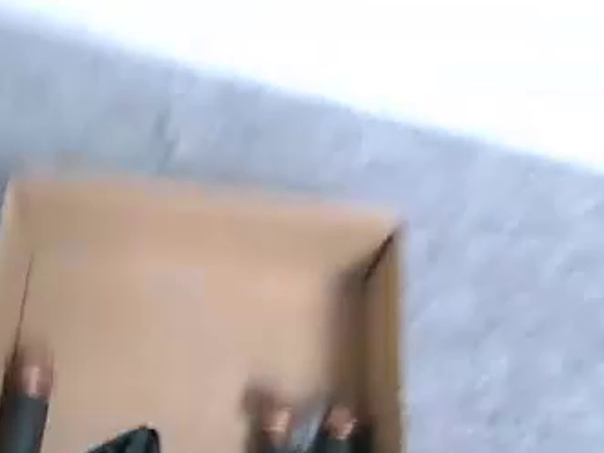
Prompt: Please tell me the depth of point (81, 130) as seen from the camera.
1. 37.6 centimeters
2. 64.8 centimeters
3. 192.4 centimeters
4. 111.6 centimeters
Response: 1

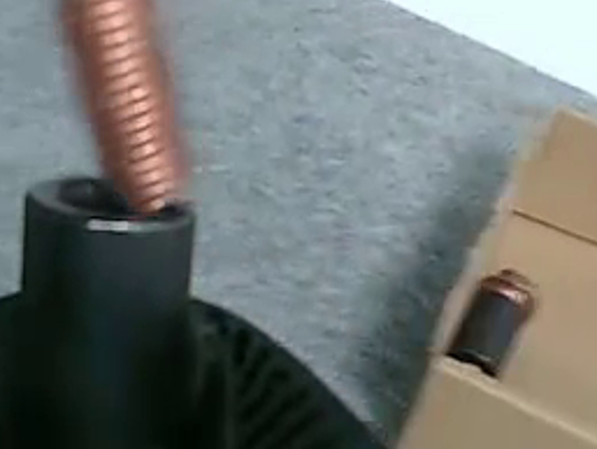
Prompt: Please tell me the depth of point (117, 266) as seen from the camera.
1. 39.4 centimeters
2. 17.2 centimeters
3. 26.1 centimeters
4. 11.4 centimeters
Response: 4

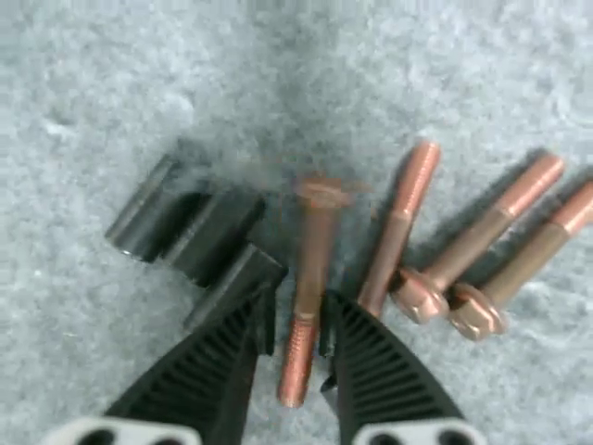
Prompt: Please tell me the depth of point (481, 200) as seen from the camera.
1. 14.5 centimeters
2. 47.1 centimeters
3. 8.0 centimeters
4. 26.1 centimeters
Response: 1

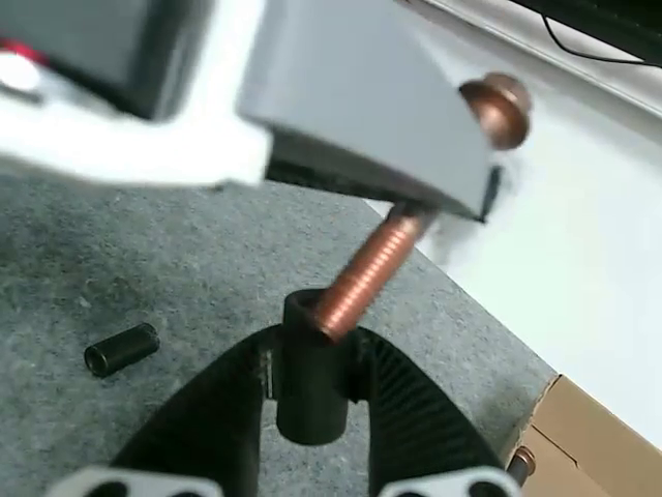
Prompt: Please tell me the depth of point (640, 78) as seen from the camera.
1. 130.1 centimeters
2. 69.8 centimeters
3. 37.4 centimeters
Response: 3

